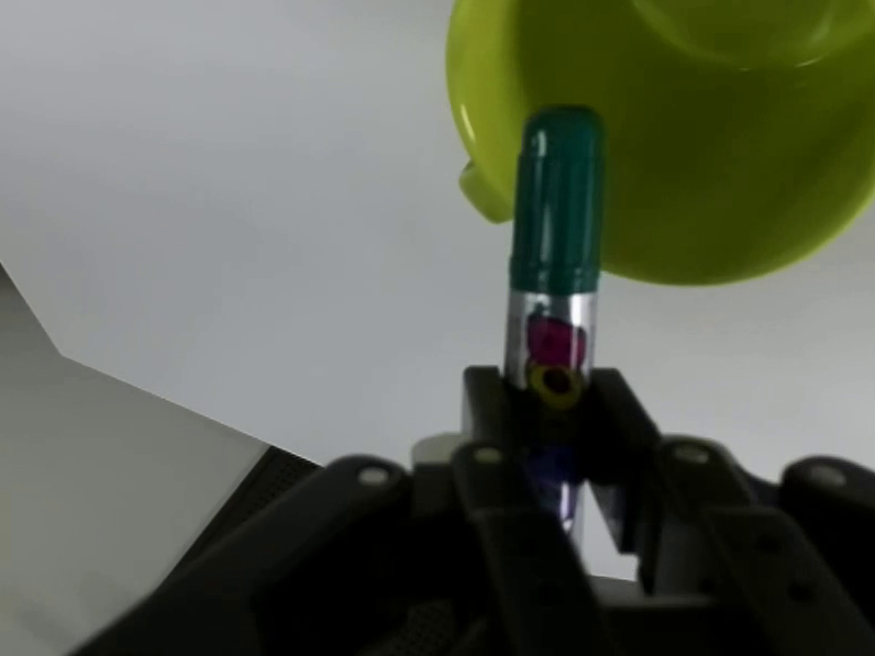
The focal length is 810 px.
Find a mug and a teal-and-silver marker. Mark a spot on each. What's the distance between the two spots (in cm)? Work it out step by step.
Mug: pixel (732, 35), depth ≈ 21.8 cm
Teal-and-silver marker: pixel (556, 242), depth ≈ 15.4 cm
Gap across the image ≈ 8.6 cm
Depth gap = 21.8 − 15.4 = 6.4 cm
Total distance = √(gap across the image² + depth gap²) = √(8.6² + 6.4²) = 10.7 cm
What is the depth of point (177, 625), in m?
0.090
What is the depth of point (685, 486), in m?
0.119
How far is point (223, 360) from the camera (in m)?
0.563
